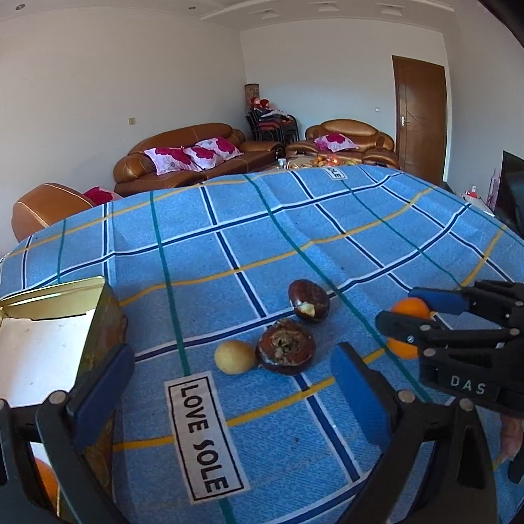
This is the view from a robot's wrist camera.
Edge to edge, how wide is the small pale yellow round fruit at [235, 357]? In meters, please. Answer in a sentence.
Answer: The real-world width of the small pale yellow round fruit at [235, 357] is close to 0.030 meters.
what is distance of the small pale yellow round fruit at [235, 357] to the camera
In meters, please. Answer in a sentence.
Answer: The range from the camera to the small pale yellow round fruit at [235, 357] is 0.165 meters.
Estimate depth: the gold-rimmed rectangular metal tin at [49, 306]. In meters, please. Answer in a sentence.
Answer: The distance from the camera to the gold-rimmed rectangular metal tin at [49, 306] is 0.224 meters.
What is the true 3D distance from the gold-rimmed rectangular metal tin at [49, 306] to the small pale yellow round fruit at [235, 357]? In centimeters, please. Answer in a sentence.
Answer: A string stretched from the gold-rimmed rectangular metal tin at [49, 306] to the small pale yellow round fruit at [235, 357] would measure 21.9 centimeters.
